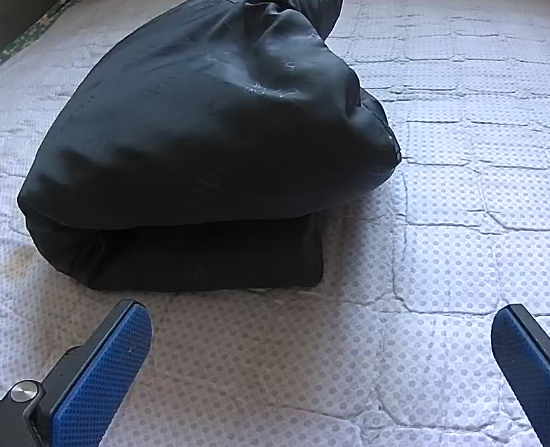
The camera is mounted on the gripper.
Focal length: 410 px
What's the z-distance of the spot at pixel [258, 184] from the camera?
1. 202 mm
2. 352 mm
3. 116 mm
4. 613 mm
1
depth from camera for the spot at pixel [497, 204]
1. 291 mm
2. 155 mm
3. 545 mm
1
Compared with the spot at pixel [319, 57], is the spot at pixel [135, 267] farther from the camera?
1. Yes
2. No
1
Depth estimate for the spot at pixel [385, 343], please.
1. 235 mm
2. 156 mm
1
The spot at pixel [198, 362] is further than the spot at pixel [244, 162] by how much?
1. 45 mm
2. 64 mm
1
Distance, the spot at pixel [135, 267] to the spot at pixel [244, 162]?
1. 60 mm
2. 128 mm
2
